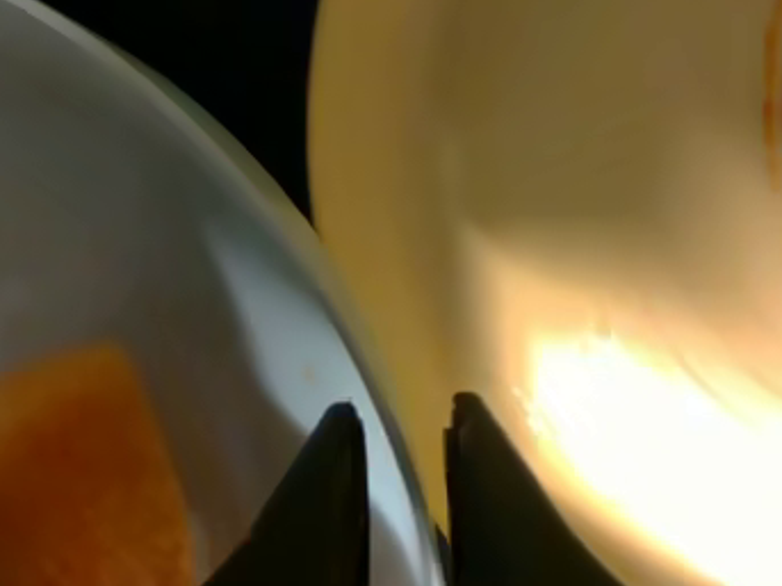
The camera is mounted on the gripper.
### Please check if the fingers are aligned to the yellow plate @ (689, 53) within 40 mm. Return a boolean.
false

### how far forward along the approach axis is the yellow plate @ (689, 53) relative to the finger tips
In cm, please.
3.0

